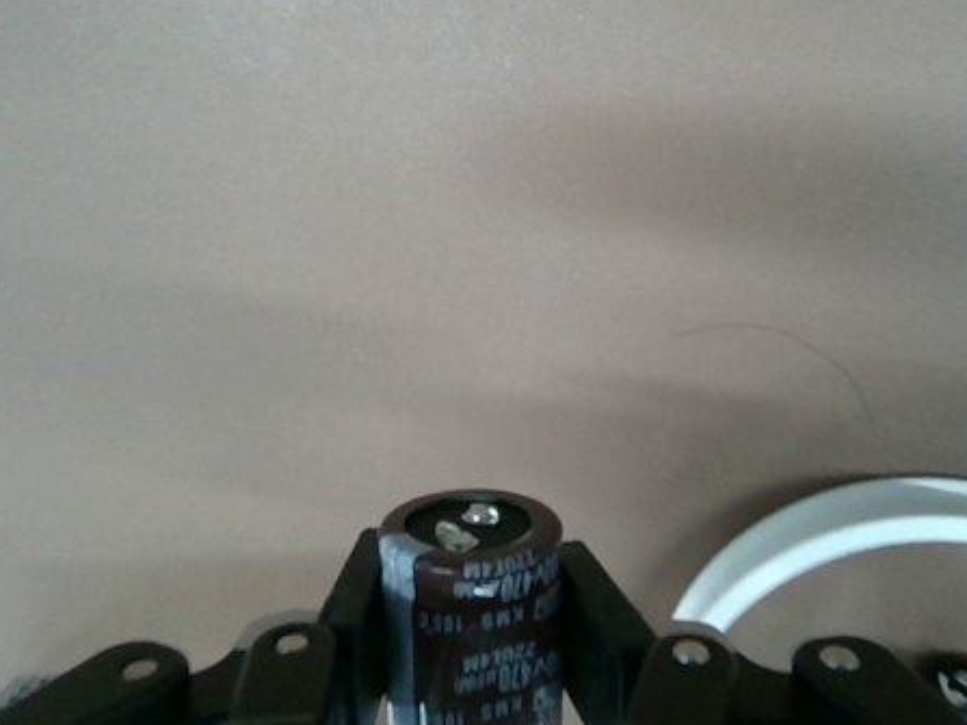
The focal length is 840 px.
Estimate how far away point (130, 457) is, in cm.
28.3
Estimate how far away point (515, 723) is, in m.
0.13
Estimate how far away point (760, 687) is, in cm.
10.8
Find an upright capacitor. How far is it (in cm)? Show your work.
Position in the image: (464, 639)
Edge pixels: (386, 644), (557, 644)
Apparent size = 557 - 386 = 171 px
Physical size ≈ 2.7 cm
Depth = focal length × physical size / apparent size = 840 × 2.7 / 171 = 13.3 cm
